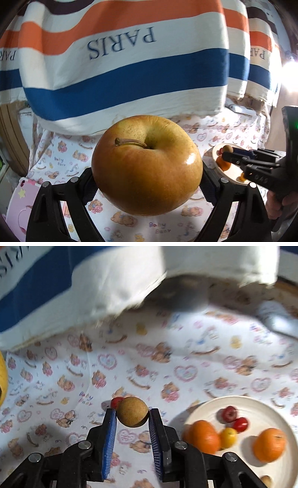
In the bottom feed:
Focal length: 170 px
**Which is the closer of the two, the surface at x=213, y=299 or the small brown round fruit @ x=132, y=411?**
The small brown round fruit @ x=132, y=411

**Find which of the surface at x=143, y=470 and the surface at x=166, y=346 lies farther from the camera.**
The surface at x=166, y=346

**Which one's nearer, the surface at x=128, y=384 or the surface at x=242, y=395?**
The surface at x=242, y=395

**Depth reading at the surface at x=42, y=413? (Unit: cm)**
24.7 cm

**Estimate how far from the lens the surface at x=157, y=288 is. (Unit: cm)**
22.2 cm

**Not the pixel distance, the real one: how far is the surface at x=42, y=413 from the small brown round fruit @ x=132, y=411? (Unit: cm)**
22.9 cm

